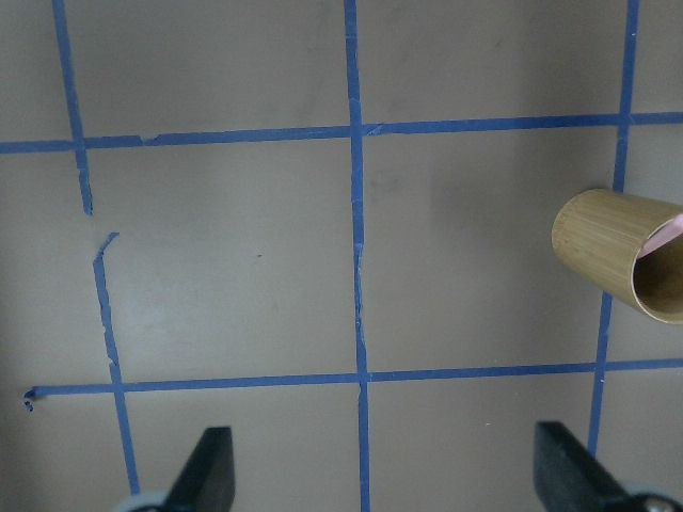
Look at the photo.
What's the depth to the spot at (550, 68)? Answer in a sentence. The z-distance from the camera to the spot at (550, 68) is 0.425 metres.
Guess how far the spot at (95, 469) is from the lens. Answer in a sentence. From where the picture was taken, the spot at (95, 469) is about 0.519 metres away.
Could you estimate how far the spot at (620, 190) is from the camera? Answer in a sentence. The spot at (620, 190) has a depth from the camera of 0.451 metres.
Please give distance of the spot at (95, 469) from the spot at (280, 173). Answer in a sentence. Measured point to point, the spot at (95, 469) and the spot at (280, 173) are 0.369 metres apart.
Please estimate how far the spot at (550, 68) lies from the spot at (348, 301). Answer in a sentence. distance from the spot at (550, 68) to the spot at (348, 301) is roughly 0.272 metres
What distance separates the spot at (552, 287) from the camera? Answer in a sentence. The camera is separated from the spot at (552, 287) by 0.473 metres.
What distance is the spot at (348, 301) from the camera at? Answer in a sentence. The spot at (348, 301) sits 0.475 metres from the camera.
